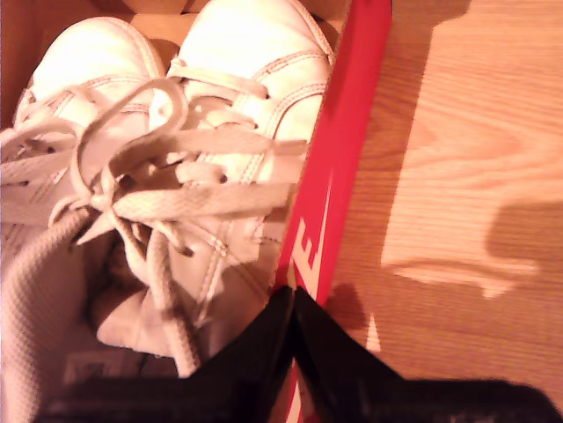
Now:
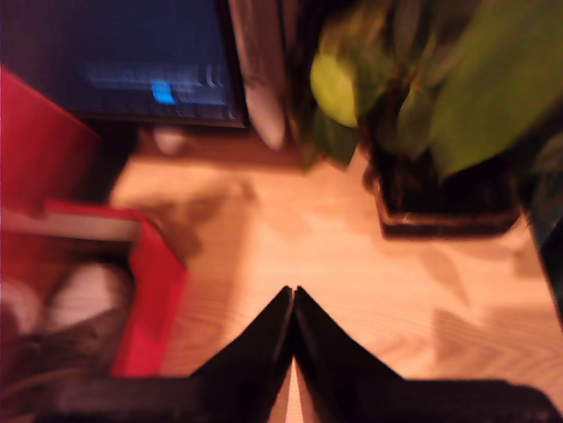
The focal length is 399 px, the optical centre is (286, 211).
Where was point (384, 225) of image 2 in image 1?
out of view
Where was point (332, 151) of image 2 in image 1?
out of view
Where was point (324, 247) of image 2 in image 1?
out of view
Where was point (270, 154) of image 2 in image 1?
out of view
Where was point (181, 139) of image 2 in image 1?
out of view
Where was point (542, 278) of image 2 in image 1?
out of view
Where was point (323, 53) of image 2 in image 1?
out of view
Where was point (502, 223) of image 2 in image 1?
out of view
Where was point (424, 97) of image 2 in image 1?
out of view
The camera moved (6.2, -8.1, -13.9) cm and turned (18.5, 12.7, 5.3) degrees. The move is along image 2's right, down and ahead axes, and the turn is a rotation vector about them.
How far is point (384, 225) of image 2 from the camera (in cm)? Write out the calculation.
Match in image 1: out of view, so can't triangulate
Depth ≈ 37.9 cm
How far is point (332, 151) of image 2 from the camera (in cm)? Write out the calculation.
Match in image 1: out of view, so can't triangulate
Depth ≈ 33.7 cm
